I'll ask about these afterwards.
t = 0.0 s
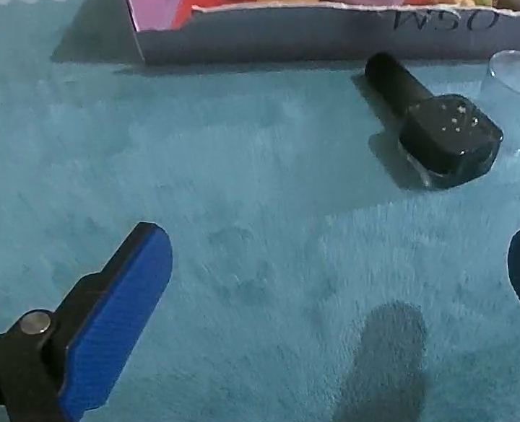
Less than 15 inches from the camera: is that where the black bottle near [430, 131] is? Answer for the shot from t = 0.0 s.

yes

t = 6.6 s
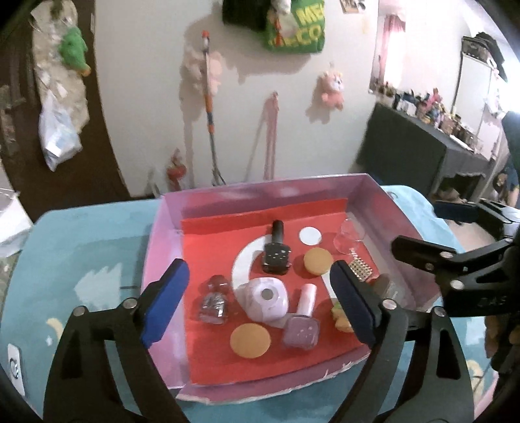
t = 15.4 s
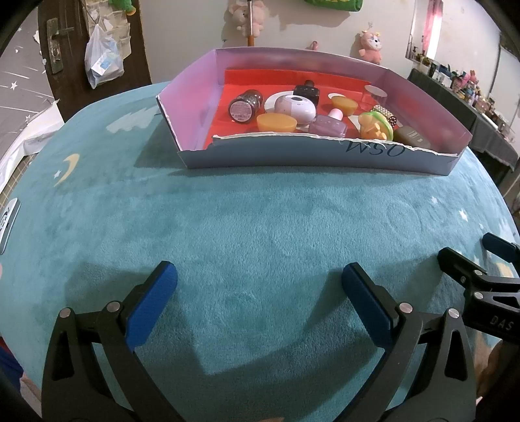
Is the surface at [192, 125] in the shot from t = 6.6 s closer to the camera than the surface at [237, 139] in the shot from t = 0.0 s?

no

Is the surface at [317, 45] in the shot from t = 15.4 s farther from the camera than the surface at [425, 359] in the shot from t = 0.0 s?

yes

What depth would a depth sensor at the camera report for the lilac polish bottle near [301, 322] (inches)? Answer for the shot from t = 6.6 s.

6.7 inches

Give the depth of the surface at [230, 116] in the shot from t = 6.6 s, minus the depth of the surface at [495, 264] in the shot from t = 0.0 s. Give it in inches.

37.1 inches

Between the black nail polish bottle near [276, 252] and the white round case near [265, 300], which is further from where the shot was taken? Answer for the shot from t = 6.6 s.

the black nail polish bottle

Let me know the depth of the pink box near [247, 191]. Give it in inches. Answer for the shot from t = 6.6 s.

10.2 inches

